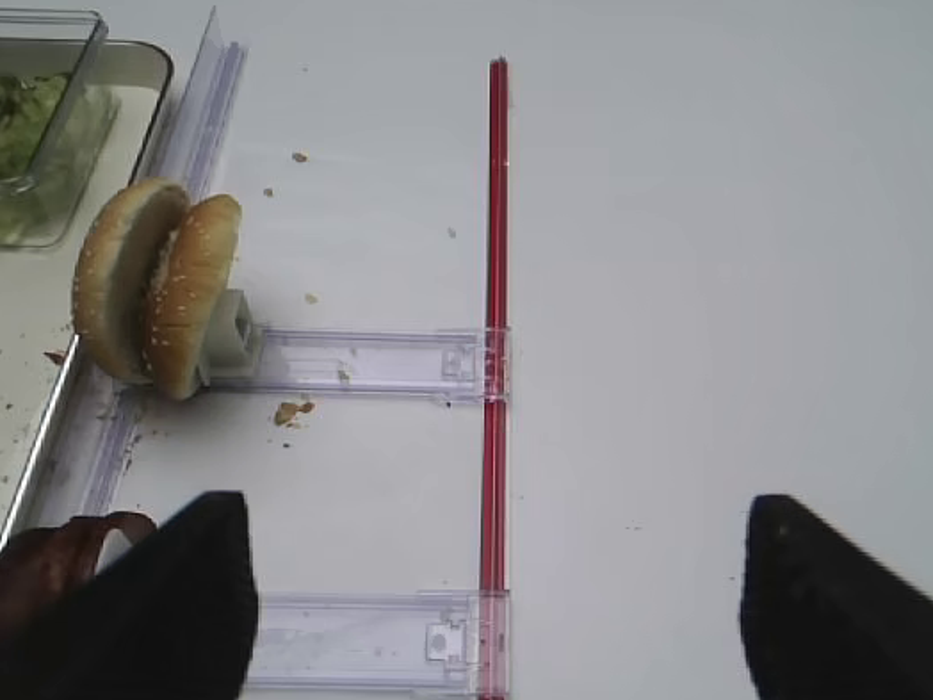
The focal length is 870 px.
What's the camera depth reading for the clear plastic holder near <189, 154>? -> 48.9 cm.
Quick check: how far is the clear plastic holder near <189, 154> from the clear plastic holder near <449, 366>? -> 20.3 cm.
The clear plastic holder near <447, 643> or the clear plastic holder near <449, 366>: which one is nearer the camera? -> The clear plastic holder near <447, 643>.
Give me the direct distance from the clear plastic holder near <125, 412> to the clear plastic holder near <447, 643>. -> 17.8 cm.
